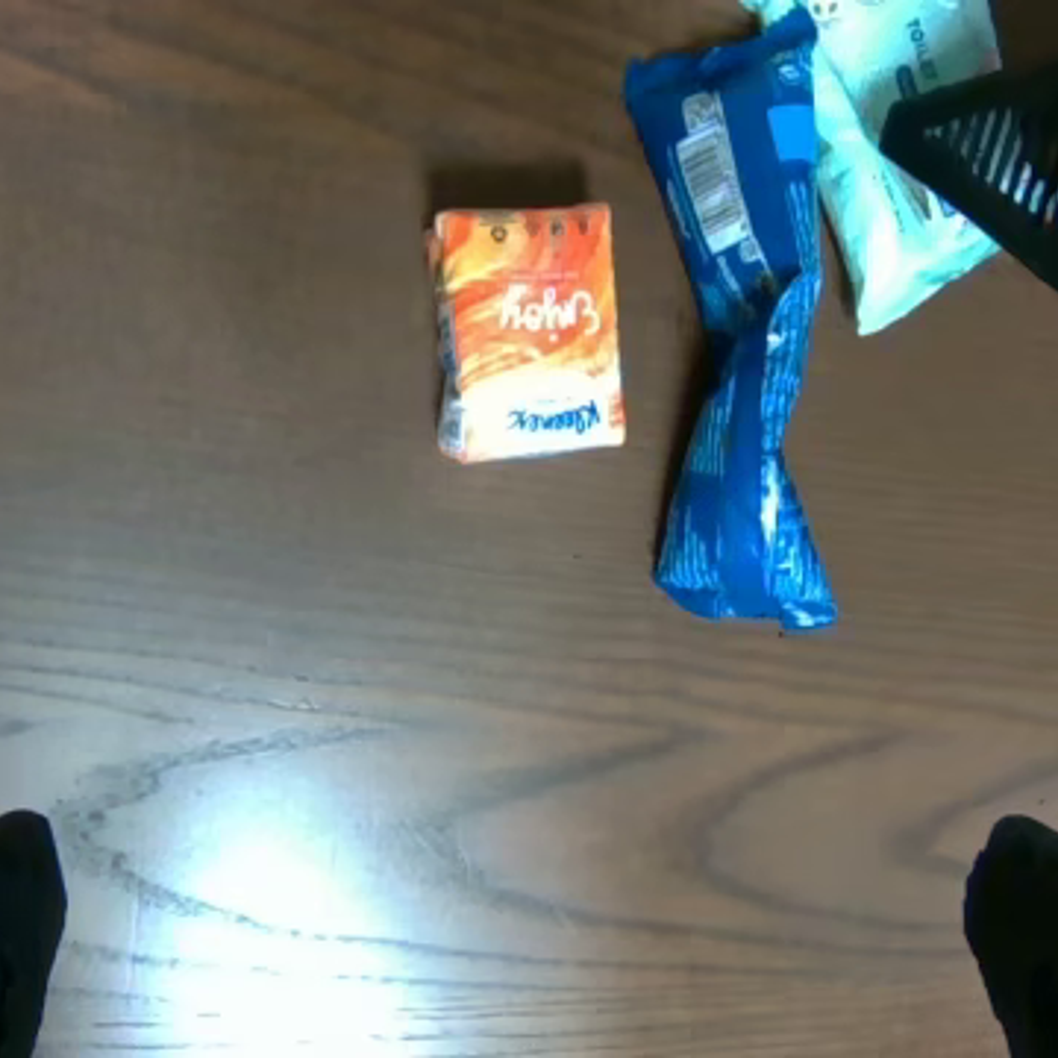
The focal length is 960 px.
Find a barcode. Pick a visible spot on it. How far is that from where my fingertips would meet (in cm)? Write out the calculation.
Where the fingertips would meet: at (500, 869), depth ≈ 9.5 cm
Barcode: at (709, 166), depth ≈ 29.0 cm
Forward = object depth − fingertip depth = 29.0 − 9.5 = 19.5 cm
Right of the fingertips ≈ 6.2 cm
Down from the fingertips ≈ -14.5 cm
Distance = √(forward² + right² + down²) = √(19.5² + 6.2² + (-14.5)²) = 25.1 cm
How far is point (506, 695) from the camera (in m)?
0.32
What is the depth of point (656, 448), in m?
0.33
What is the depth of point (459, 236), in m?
0.27
